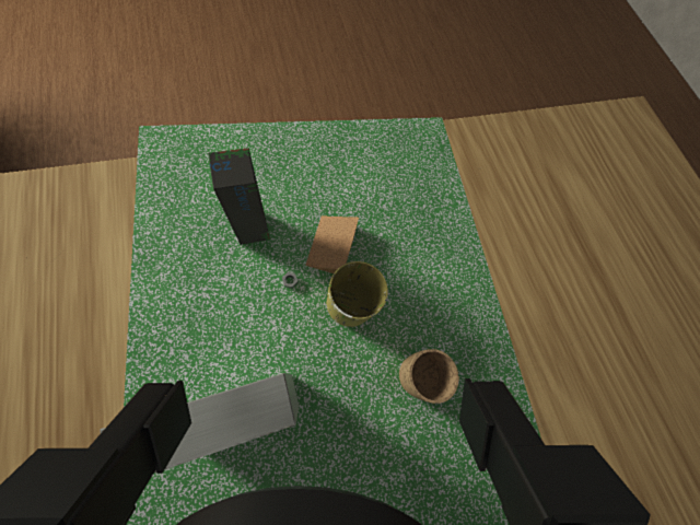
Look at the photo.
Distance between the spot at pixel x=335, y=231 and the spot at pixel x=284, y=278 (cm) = 8.5
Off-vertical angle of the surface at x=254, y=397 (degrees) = 90
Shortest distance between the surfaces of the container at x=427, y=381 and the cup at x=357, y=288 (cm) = 5.9
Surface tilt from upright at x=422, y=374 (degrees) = 90
